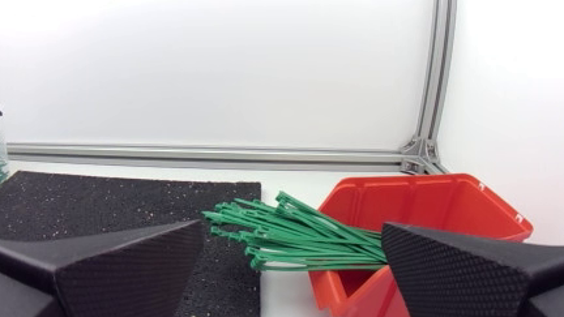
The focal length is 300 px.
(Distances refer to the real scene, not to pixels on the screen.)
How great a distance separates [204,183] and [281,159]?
0.567 feet

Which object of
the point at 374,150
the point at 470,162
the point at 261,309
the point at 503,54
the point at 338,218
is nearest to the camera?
the point at 261,309

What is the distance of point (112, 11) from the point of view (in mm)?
504

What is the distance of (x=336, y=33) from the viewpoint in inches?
21.84

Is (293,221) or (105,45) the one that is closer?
(293,221)

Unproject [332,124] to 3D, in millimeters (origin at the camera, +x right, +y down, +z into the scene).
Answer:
(109, -73, 634)

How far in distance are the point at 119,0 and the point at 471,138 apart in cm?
76.9

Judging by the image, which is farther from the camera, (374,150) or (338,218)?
(374,150)

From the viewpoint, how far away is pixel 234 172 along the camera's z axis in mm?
603

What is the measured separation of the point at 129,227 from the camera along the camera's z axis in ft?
1.28

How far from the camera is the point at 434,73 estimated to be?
556 millimetres

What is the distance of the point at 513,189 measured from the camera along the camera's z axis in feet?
1.20

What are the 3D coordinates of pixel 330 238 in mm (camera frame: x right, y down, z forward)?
(53, 87, 312)

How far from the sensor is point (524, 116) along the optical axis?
1.110 ft

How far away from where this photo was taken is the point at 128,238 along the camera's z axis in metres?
0.07

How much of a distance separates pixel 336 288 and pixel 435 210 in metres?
0.20

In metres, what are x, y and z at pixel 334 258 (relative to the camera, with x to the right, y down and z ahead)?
(0.053, 0.102, 0.285)

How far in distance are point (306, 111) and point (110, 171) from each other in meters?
0.45

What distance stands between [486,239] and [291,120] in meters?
0.57

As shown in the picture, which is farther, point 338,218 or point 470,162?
point 470,162

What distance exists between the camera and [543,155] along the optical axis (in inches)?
11.80

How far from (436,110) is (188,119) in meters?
0.54

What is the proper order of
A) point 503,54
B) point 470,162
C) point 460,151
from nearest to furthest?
point 503,54 → point 470,162 → point 460,151
